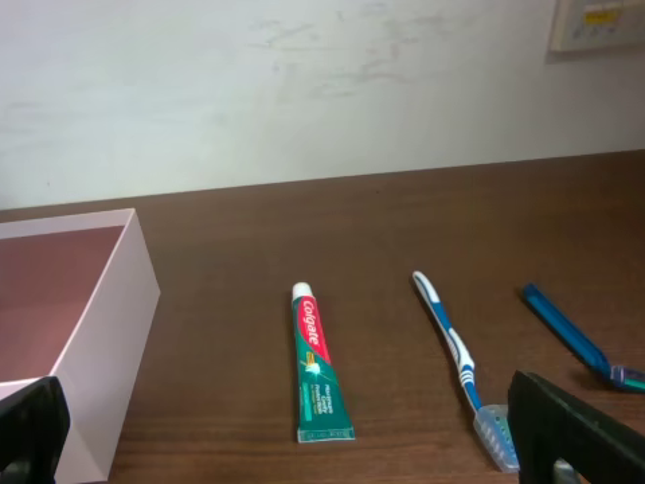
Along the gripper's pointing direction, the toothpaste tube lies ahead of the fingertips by 0.126 m.
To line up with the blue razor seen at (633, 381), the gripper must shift right.
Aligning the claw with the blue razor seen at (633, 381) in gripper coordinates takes 0.223 m right and 0.121 m down.
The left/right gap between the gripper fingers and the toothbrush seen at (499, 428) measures 0.045 m right.
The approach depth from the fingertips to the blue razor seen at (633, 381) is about 0.139 m.
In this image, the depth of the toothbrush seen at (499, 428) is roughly 0.087 m.
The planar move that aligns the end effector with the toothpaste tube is 0.030 m right and 0.143 m down.
